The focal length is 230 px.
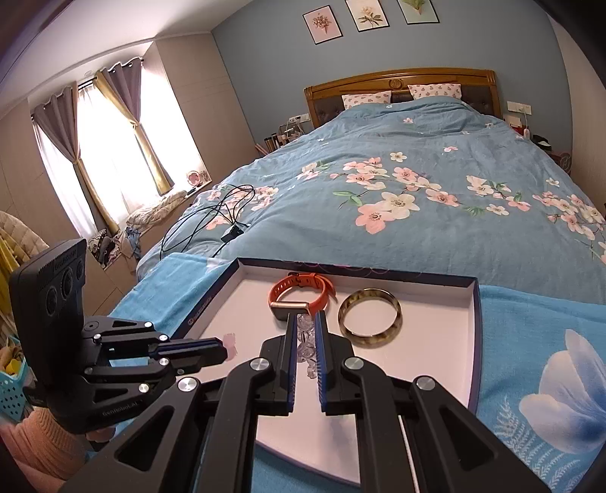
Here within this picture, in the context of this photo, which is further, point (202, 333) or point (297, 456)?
point (202, 333)

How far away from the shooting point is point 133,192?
6.203 feet

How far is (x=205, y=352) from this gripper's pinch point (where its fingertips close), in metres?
0.083

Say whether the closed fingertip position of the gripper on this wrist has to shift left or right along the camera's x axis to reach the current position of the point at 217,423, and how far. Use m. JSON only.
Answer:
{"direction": "left", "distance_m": 0.026}

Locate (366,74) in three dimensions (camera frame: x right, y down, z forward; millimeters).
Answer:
(545, -1659, 1496)

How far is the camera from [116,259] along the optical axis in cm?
151.6

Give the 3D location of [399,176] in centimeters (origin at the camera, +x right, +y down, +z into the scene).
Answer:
(27.3, -25.0, 60.1)

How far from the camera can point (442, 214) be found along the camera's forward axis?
406mm

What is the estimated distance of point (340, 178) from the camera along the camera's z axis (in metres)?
0.581

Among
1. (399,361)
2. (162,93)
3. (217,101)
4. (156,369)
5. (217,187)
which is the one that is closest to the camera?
(156,369)

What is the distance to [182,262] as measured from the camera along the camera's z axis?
1.415 ft

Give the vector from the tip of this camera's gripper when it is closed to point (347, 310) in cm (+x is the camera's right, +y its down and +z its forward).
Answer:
(4.2, 1.1, 10.0)

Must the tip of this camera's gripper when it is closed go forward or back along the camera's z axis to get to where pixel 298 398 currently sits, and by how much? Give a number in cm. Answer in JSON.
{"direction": "forward", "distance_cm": 4.6}

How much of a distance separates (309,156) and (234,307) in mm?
854

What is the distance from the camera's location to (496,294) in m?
0.171

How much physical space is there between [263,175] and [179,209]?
1406 mm

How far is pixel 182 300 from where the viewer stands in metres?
0.318

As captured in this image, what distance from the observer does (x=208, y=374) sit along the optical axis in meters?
0.216

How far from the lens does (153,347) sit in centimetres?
14.5

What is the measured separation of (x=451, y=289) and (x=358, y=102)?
1.965 m

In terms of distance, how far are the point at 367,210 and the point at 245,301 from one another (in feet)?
1.013

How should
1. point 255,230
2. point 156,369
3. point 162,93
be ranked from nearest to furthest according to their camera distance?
point 156,369, point 255,230, point 162,93

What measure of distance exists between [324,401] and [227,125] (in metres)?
2.886

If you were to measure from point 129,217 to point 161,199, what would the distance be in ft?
1.282

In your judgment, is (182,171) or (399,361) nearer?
(399,361)

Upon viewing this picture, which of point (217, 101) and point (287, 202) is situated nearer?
point (287, 202)

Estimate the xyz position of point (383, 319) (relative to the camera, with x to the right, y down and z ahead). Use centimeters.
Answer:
(7.5, 5.4, 20.9)
